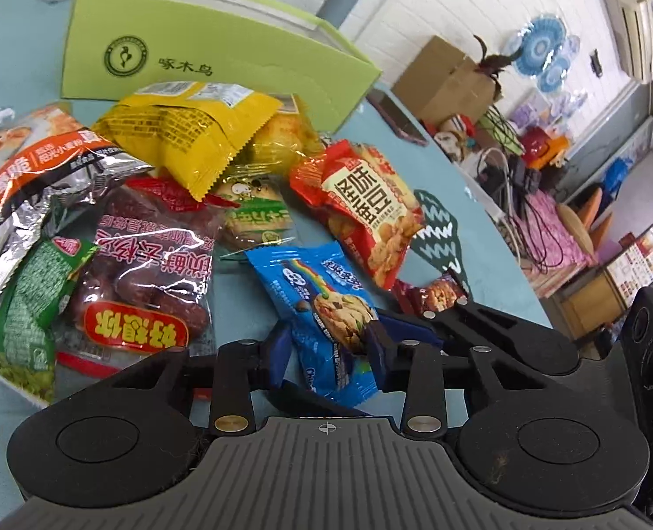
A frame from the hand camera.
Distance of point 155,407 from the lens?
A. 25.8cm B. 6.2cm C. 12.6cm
B
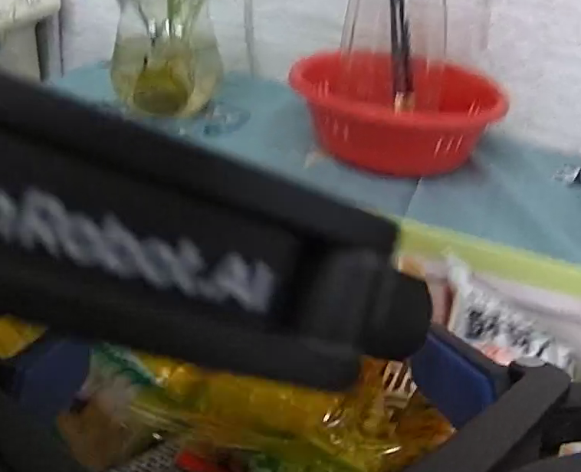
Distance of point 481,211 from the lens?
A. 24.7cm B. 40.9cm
B
